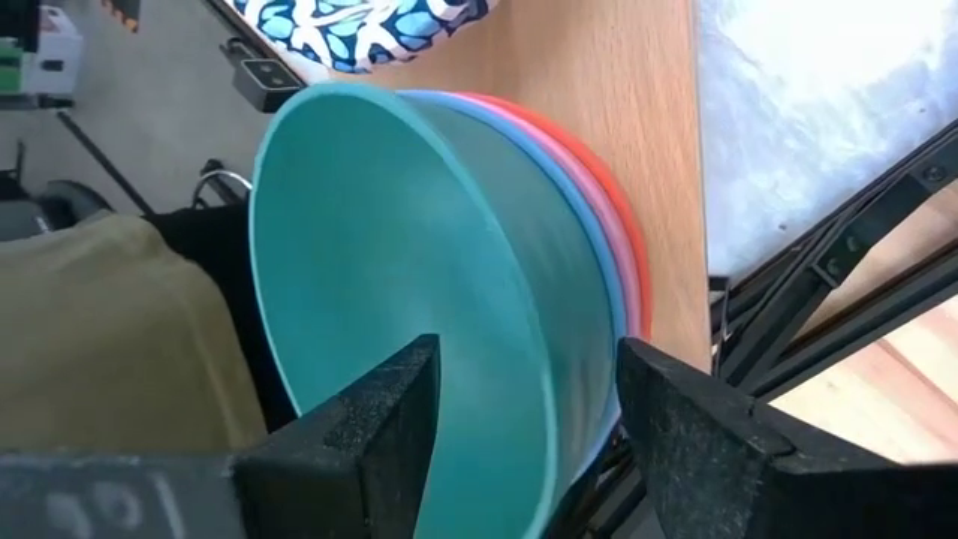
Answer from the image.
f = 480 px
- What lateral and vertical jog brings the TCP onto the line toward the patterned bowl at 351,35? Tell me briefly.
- The offset is 6.4 cm left and 7.7 cm up.
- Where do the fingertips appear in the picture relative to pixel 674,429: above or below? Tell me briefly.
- In the picture, the fingertips are above pixel 674,429.
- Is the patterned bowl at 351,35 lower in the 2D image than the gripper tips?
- No.
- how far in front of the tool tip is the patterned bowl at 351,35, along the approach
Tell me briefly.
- Around 11.7 cm forward.
